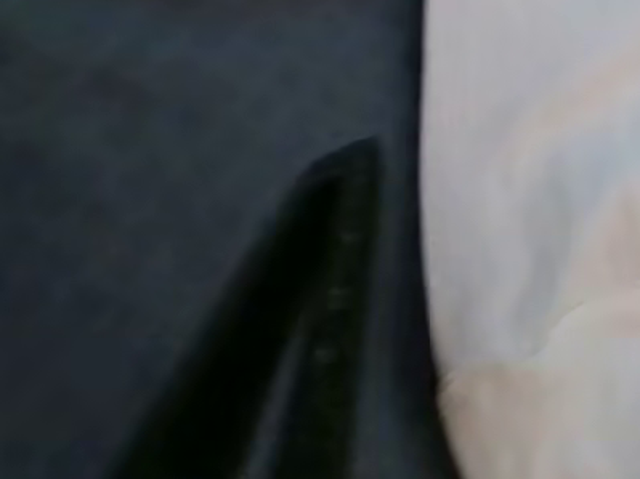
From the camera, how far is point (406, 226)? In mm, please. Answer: About 202 mm from the camera.
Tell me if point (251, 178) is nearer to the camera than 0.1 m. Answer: no
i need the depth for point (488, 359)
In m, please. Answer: Roughly 0.200 m from the viewpoint.
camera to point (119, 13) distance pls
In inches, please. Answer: 7.2 in, roughly.
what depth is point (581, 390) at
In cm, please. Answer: I'd say 20.9 cm.
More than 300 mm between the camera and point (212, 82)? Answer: no
